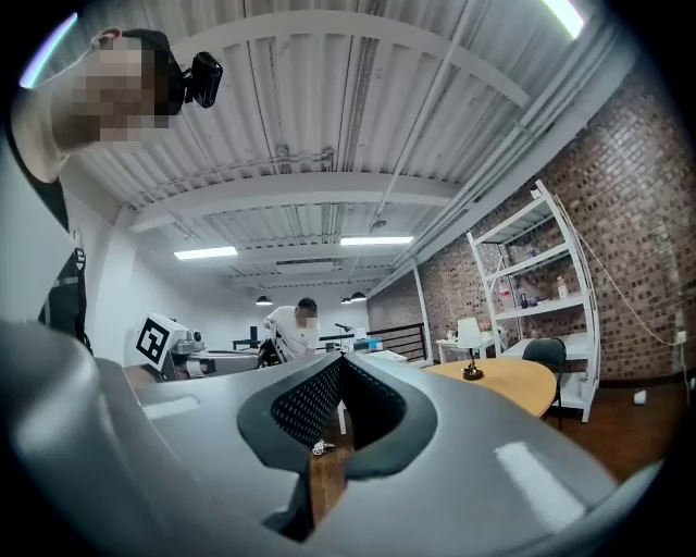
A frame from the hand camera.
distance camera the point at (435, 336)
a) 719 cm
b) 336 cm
b

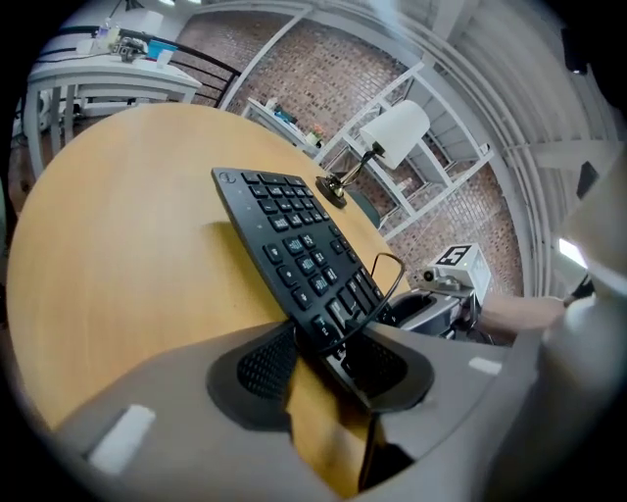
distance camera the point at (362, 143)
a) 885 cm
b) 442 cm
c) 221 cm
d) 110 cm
d

